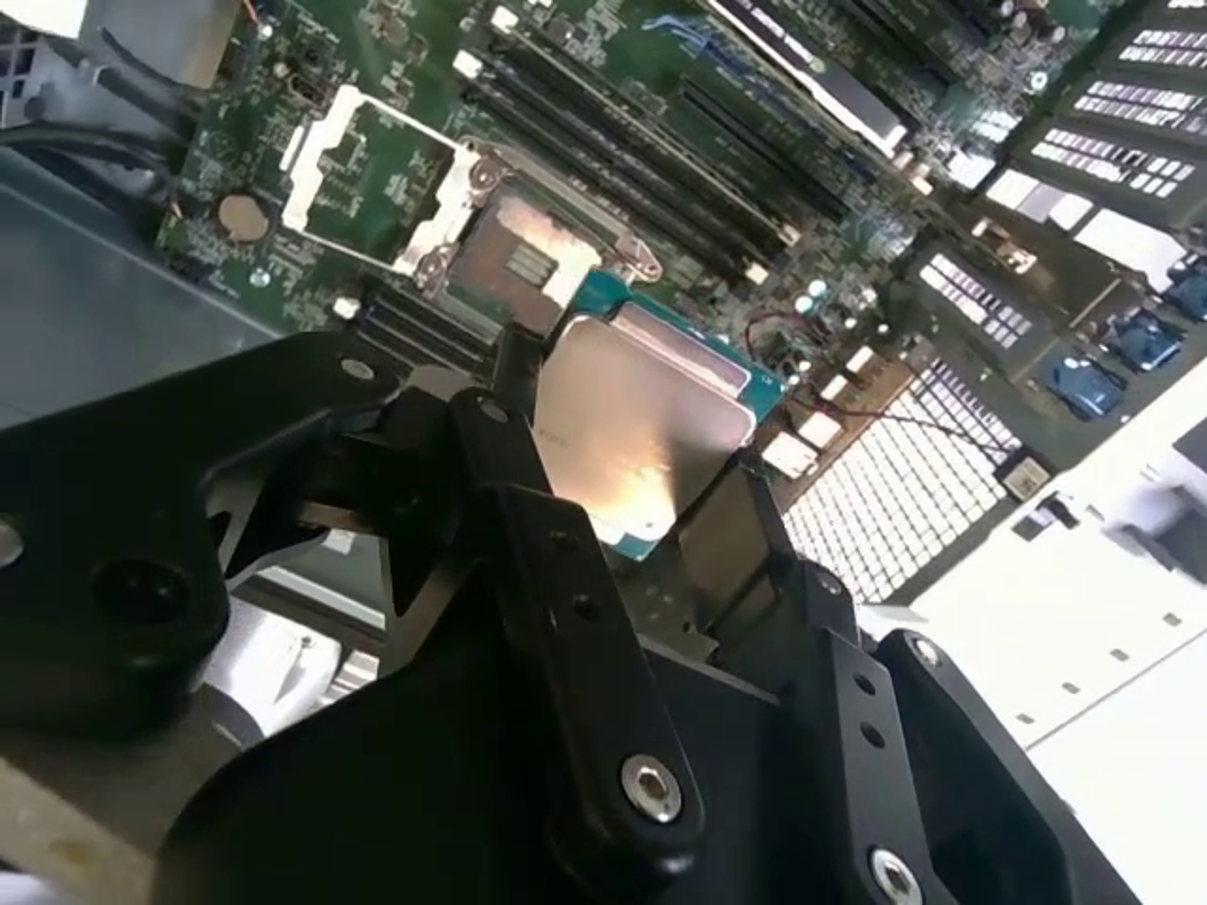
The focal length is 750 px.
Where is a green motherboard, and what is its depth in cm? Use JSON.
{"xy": [668, 146], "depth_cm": 30.7}
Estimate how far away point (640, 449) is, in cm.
14.6
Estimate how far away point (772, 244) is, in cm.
31.9
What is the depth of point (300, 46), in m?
0.287
